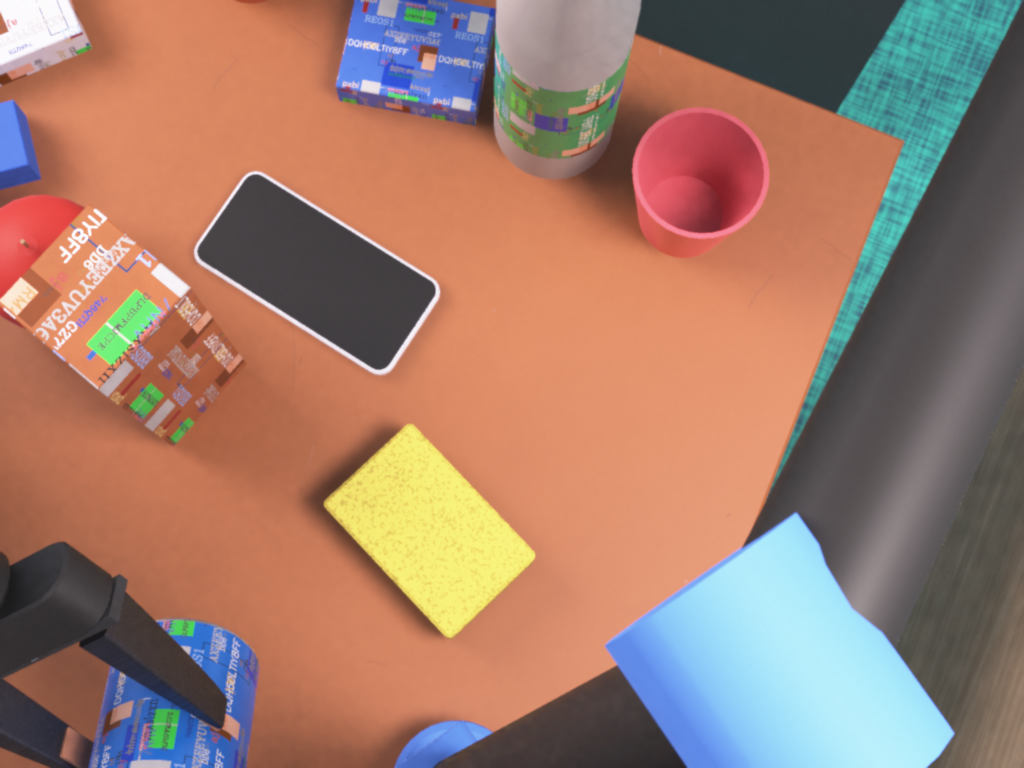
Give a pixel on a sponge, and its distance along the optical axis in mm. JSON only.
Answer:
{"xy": [430, 531], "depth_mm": 920}

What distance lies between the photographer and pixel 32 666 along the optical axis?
0.934 m

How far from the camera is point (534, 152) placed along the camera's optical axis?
3.131 ft

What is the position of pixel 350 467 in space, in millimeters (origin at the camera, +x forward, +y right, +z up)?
(960, -99, -51)

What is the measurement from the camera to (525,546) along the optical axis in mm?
920

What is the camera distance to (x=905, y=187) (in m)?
1.922

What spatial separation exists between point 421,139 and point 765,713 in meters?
0.706

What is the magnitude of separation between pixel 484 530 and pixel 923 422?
56.1 cm

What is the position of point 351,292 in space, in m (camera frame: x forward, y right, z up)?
(0.973, -0.100, 0.057)

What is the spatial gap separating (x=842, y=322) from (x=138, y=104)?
1.097 m

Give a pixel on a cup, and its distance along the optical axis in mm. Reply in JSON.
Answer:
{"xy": [697, 180], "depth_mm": 995}

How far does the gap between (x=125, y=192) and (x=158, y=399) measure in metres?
0.185

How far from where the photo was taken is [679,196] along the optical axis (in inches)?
39.08

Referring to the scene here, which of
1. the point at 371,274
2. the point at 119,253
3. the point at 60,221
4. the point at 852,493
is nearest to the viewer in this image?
the point at 852,493

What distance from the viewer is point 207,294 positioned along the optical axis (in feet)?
3.212

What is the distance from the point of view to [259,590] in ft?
3.101

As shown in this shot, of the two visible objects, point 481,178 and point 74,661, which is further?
point 481,178

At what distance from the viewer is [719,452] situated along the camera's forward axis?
3.170ft

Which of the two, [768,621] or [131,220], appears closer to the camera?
[768,621]
